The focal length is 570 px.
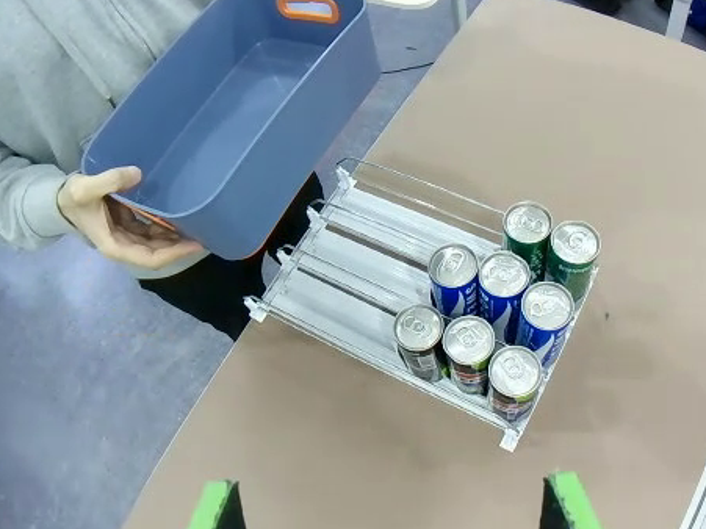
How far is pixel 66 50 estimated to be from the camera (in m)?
0.51

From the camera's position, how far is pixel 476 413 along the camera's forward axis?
604 millimetres

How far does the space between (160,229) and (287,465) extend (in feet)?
1.04

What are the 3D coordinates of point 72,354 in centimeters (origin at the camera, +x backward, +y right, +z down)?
(-184.7, -101.7, 30.4)

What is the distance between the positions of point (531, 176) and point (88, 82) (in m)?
0.58

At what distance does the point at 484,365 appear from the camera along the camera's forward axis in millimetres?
538

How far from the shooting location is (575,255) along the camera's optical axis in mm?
535

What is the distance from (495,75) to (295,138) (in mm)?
509

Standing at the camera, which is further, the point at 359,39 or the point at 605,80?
the point at 605,80

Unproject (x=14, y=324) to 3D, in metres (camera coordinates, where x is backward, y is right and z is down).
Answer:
(-1.982, -1.366, 0.213)

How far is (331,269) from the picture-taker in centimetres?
74.6

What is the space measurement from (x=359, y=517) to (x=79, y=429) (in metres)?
1.48

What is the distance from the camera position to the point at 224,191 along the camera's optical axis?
0.43 m

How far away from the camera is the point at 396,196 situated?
2.572ft

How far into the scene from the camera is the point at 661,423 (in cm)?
56.5

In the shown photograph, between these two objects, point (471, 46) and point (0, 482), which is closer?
point (471, 46)

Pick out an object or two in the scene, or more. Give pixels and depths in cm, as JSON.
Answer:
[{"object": "dispenser", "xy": [362, 268], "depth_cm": 73.6}]

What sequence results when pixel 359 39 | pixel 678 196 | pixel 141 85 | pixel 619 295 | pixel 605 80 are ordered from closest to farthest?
pixel 359 39 → pixel 141 85 → pixel 619 295 → pixel 678 196 → pixel 605 80
